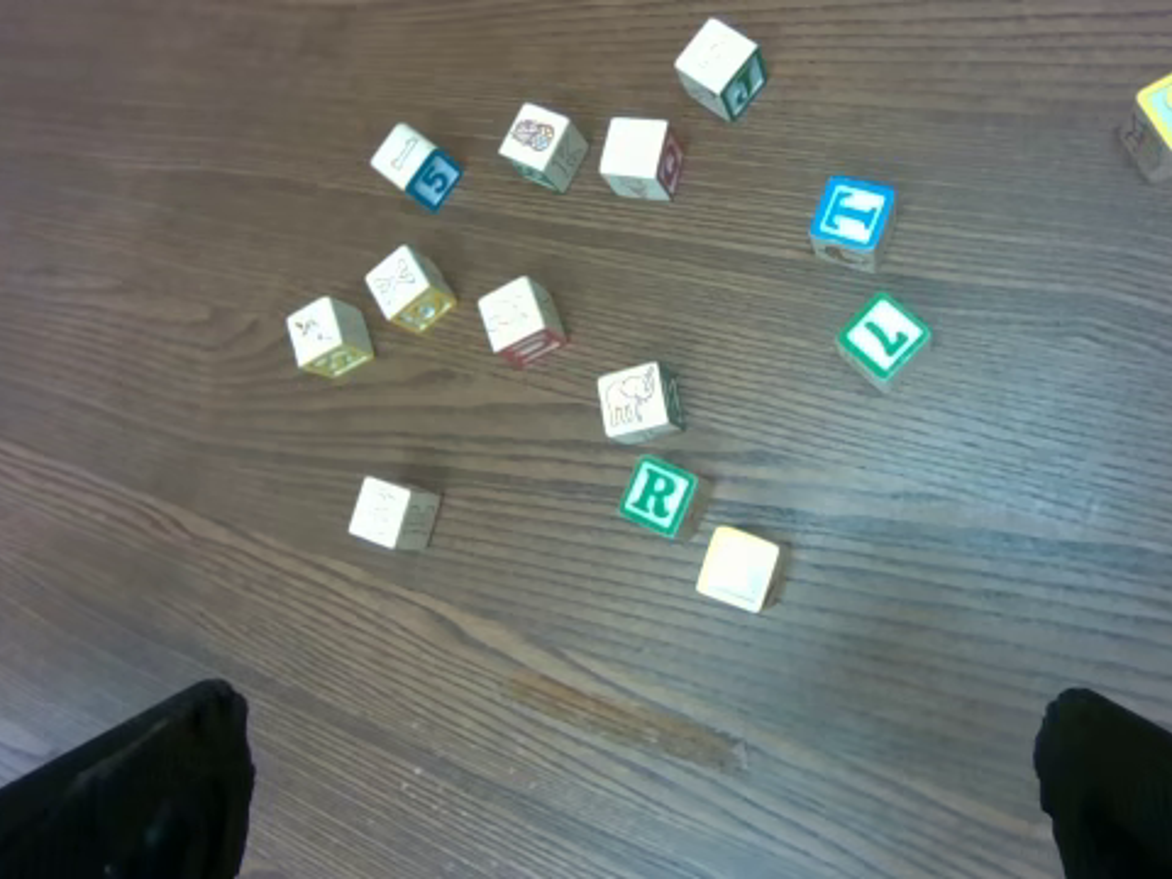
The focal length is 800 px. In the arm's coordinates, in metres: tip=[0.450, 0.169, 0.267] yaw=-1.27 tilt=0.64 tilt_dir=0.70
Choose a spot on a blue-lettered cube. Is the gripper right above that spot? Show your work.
Blue-lettered cube: at (850, 223)
Going straight down, the gripper lands at: (835, 607)
Gap right in the picture ≈ 0.015 m
Gap up in the picture ≈ 0.167 m
Picture right, in the arm's axes = (cos(yaw), sin(yaw)) = (cos(-1.27), sin(-1.27)) = (0.296, -0.955)
Picture up, in the arm's axes = (-sin(yaw), cos(yaw)) = (0.955, 0.296)
Move = gap right · picture right + gap up · picture up = 0.015 · (0.296, -0.955) + 0.167 · (0.955, 0.296) = (0.164, 0.035) m
New position = tip + move = (0.450, 0.169) + (0.164, 0.035) = (0.614, 0.204) m
Length of the move = √(0.164² + 0.035²) = 0.168 m
Lined up (within 0.02 m)? 0.168 ≥ 0.02, so no
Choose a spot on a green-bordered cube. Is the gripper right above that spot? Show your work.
Green-bordered cube: at (882, 338)
Going straight down, the gripper lands at: (835, 607)
Gap right in the picture ≈ 0.026 m
Gap up in the picture ≈ 0.114 m
Picture right, in the arm's axes = (cos(yaw), sin(yaw)) = (cos(-1.27), sin(-1.27)) = (0.296, -0.955)
Picture up, in the arm's axes = (-sin(yaw), cos(yaw)) = (0.955, 0.296)
Move = gap right · picture right + gap up · picture up = 0.026 · (0.296, -0.955) + 0.114 · (0.955, 0.296) = (0.117, 0.009) m
New position = tip + move = (0.450, 0.169) + (0.117, 0.009) = (0.567, 0.178) m
Length of the move = √(0.117² + 0.009²) = 0.117 m
Lined up (within 0.02 m)? 0.117 ≥ 0.02, so no
